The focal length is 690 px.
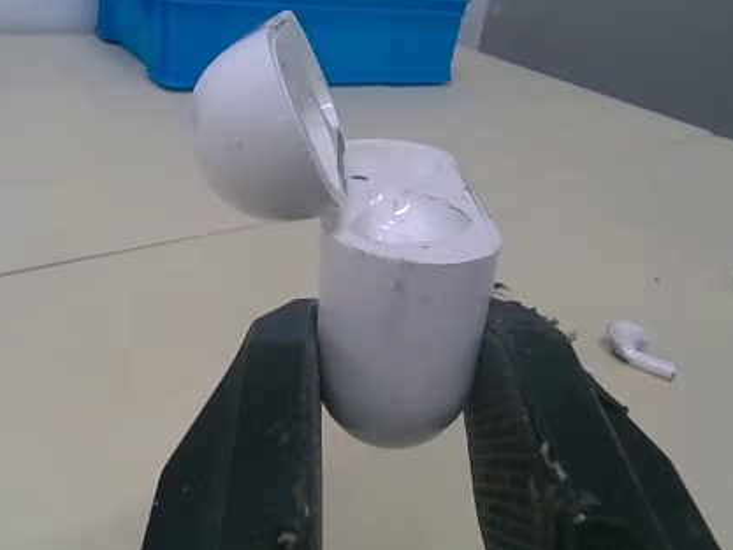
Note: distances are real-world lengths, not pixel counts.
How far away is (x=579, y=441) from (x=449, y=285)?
0.066 ft

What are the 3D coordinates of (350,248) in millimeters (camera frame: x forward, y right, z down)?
(75, -2, -3)

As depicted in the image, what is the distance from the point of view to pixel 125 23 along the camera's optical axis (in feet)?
1.828

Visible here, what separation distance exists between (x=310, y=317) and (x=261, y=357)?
1.1cm

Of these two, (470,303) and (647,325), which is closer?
(470,303)

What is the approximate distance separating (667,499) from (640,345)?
242mm

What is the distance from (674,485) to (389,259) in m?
0.034

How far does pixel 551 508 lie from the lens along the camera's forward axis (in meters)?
0.062

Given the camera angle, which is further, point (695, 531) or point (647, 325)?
point (647, 325)

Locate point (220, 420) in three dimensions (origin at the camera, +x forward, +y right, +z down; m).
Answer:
(0.069, -0.015, 0.015)

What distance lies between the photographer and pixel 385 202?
0.259 feet

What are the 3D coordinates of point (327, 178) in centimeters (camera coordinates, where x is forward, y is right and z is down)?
(7.7, -0.4, -1.1)

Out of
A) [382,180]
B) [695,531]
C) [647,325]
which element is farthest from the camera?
[647,325]

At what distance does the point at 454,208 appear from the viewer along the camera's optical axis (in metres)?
0.080

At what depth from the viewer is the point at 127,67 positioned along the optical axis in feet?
1.773

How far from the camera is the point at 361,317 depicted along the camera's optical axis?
76mm

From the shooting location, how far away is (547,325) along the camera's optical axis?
0.084 metres

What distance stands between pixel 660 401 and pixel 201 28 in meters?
0.391

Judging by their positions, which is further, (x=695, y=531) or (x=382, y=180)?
(x=382, y=180)

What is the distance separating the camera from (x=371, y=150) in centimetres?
8.7

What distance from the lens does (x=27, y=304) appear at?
0.825ft

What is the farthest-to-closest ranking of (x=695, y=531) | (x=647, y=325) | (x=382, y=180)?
(x=647, y=325) → (x=382, y=180) → (x=695, y=531)
